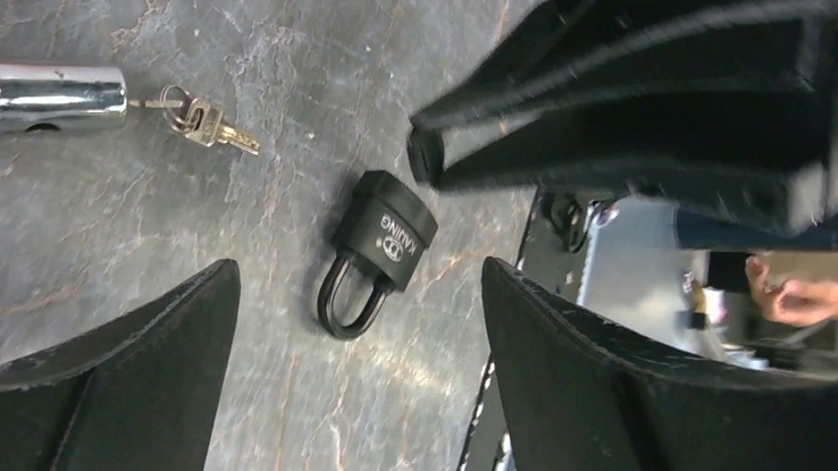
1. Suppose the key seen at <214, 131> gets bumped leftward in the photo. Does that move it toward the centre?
No.
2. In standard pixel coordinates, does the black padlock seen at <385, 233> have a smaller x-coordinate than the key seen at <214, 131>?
No.
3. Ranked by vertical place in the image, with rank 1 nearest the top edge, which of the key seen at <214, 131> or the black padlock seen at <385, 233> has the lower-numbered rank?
The key.
